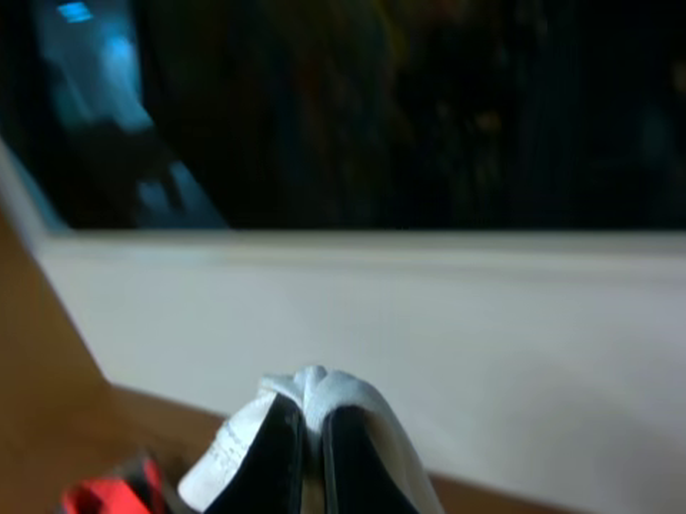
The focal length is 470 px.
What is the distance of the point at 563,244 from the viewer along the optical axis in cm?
47.0

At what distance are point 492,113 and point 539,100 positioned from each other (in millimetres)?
44

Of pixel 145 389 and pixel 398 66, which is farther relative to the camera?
pixel 145 389

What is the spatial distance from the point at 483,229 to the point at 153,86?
1.610 feet

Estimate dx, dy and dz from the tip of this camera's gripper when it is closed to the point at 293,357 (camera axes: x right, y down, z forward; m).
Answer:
(-0.071, 0.121, 0.620)

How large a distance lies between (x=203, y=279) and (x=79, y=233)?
14.91 inches

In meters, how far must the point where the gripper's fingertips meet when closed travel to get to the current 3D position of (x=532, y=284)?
0.44

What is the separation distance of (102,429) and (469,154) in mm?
911

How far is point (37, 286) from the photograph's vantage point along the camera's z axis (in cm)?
93.5

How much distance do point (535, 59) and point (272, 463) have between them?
18.50 inches

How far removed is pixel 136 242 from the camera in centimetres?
79.1

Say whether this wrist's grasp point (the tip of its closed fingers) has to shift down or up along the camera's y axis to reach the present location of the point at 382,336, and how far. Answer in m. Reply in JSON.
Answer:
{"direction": "down", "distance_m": 0.069}

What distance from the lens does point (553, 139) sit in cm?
46.3

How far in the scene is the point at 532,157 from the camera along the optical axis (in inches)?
18.88

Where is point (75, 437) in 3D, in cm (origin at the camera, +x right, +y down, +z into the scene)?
(-56.6, 38.2, 93.9)

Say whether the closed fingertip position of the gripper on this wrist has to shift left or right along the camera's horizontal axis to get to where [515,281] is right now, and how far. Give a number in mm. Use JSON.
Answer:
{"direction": "right", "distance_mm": 184}

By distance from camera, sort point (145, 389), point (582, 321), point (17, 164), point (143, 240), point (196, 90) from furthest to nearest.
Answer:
point (145, 389) > point (17, 164) > point (143, 240) > point (196, 90) > point (582, 321)

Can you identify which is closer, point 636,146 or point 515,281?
point 636,146

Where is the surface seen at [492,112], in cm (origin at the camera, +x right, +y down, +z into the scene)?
(15.0, -14.7, 47.7)

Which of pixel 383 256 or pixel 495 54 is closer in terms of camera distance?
pixel 495 54

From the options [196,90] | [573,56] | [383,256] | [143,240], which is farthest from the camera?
[143,240]

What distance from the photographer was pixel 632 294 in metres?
0.45

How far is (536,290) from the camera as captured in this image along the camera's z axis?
48.8 cm

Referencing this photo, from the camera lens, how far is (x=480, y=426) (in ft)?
2.03

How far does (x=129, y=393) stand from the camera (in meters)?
1.03

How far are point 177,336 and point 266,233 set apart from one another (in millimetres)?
305

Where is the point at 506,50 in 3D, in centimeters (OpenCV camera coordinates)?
(15.4, -19.6, 44.5)
